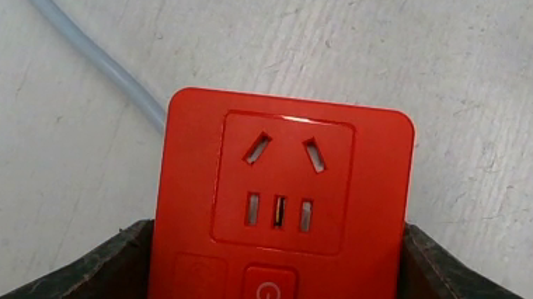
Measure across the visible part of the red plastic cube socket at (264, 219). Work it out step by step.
Actual size ≈ 5.8 cm
Opposite edges: (157, 207), (402, 236)
Apparent size = √((402 − 157)² + (236 − 207)²) = 247 px
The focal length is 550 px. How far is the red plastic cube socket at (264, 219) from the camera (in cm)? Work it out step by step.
Depth = focal length × actual size ÷ apparent size = 550 × 5.8 ÷ 247 = 12.9 cm
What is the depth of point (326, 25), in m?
0.230
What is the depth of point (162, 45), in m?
0.231
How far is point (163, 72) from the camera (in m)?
0.231
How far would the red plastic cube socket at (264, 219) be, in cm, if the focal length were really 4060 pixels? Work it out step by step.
Depth = focal length × actual size ÷ apparent size = 4060 × 5.8 ÷ 247 = 95.3 cm
